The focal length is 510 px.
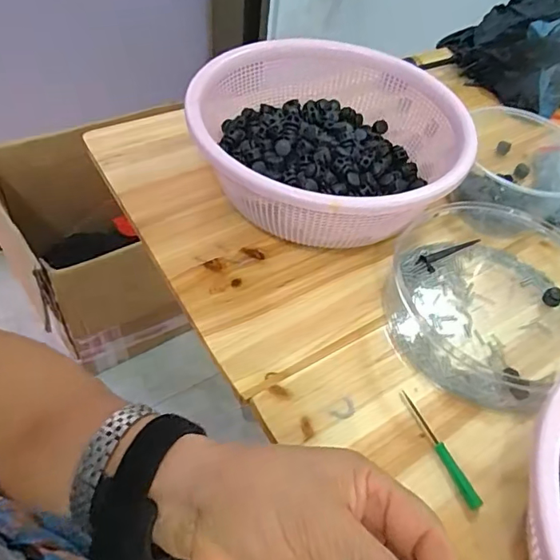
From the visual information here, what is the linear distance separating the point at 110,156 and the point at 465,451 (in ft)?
1.53

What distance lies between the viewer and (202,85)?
53.1 centimetres

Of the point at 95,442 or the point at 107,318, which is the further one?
the point at 107,318

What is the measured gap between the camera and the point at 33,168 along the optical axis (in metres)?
1.19

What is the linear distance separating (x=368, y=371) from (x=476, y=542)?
5.66 inches

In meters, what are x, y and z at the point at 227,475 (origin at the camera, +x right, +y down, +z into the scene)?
(-0.022, 0.084, 0.225)

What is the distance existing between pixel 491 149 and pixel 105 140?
482 mm

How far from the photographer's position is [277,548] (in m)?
0.21

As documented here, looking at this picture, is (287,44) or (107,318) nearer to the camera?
(287,44)

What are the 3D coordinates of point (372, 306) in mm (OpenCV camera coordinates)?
(87, 24, 476)

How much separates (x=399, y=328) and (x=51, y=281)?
28.30 inches

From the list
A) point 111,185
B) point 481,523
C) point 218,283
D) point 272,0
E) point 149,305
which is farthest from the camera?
point 272,0

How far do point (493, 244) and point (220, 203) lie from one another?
29.6 cm

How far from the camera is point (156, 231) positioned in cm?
51.8

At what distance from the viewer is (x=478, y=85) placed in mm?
764

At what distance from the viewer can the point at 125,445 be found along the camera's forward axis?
0.26 meters

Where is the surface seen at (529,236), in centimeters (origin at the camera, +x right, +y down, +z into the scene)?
(27.6, -4.8, 55.2)

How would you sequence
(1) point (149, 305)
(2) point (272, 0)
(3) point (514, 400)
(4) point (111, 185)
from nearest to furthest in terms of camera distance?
(3) point (514, 400) < (4) point (111, 185) < (1) point (149, 305) < (2) point (272, 0)

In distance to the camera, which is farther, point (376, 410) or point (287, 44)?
point (287, 44)

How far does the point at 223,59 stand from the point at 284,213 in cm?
21.1

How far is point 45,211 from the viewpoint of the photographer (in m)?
1.30

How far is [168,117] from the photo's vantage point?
25.13 inches

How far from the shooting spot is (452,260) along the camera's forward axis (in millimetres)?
512
